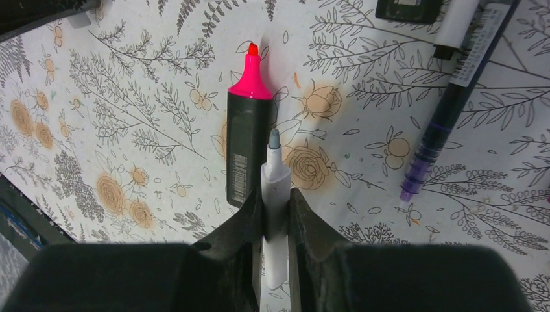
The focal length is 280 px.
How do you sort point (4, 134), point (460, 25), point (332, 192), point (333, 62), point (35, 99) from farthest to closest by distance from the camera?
point (4, 134) > point (35, 99) > point (332, 192) > point (333, 62) > point (460, 25)

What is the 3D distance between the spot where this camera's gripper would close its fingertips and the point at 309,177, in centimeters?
2.6

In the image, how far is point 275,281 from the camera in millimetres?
160

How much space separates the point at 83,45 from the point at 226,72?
0.462ft

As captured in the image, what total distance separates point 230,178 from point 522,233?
0.492 ft

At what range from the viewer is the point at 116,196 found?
0.263m

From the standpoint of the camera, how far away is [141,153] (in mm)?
229

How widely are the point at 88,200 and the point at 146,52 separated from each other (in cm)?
18.3

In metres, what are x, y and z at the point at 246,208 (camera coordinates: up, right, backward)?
(-0.019, -0.012, -0.110)

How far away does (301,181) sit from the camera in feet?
0.553

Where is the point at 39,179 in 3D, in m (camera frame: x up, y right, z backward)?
(-0.024, -0.281, -0.327)

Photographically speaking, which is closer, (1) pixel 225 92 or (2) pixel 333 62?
(2) pixel 333 62

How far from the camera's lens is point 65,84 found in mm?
249

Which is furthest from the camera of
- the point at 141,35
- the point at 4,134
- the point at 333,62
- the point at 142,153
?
the point at 4,134

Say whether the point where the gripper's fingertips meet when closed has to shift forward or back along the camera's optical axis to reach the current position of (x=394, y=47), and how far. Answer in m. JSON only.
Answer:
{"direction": "back", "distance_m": 0.022}

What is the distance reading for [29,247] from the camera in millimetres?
385

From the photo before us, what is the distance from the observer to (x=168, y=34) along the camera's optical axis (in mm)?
182

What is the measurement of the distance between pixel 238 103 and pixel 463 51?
4.20 inches

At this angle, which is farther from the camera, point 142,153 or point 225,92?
point 142,153

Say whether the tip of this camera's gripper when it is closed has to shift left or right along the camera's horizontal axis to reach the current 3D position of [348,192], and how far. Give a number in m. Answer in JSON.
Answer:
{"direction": "right", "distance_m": 0.041}

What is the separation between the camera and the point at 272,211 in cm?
12.7

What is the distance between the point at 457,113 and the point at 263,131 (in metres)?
0.094

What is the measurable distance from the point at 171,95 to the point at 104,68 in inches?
2.86

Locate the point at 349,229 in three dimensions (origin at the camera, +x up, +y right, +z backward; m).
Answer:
(-0.041, 0.042, -0.163)

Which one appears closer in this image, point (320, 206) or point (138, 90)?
point (320, 206)

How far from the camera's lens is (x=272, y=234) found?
135mm

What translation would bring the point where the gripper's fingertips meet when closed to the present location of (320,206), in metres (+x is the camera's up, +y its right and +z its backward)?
(-0.010, 0.026, -0.018)
